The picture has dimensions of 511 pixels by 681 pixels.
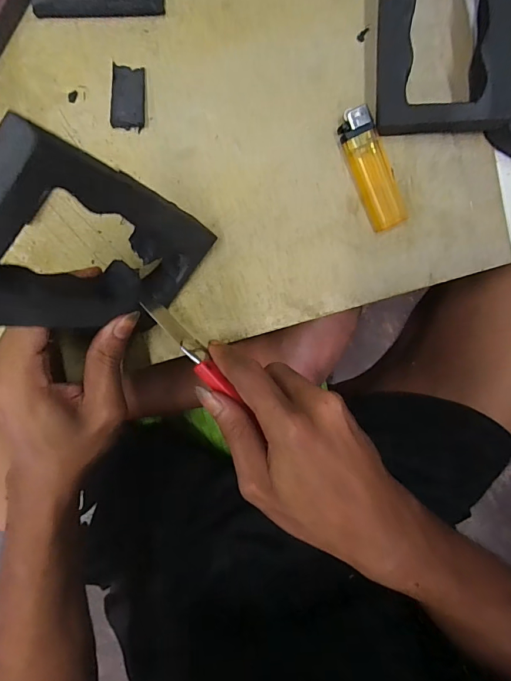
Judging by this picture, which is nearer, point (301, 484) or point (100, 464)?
point (301, 484)

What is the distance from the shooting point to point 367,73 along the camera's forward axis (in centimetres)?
27.8

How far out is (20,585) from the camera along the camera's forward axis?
260mm

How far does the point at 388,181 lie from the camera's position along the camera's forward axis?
281 millimetres

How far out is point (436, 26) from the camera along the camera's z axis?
0.278 metres

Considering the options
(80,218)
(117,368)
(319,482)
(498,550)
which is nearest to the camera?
(319,482)

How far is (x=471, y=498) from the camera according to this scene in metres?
0.402

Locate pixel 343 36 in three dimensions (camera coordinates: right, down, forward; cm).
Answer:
(5.9, -20.4, 27.6)

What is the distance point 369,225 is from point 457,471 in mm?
260

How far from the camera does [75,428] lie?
237 millimetres

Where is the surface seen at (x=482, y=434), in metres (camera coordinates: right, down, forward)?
(0.212, 0.087, 0.384)

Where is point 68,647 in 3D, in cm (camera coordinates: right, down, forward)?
(-13.1, 21.4, 28.7)

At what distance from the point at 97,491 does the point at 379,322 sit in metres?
0.780

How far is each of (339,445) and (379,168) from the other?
0.187 m

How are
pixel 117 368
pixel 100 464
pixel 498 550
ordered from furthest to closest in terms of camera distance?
pixel 498 550 → pixel 100 464 → pixel 117 368

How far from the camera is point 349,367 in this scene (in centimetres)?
107.3

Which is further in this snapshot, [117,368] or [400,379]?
[400,379]

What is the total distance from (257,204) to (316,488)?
18.9cm

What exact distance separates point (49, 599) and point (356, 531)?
0.207 metres

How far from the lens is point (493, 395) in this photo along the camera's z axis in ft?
1.256

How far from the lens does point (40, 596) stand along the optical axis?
264 mm

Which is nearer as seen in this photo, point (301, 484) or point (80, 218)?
point (301, 484)

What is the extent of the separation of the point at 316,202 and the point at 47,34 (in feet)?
0.680
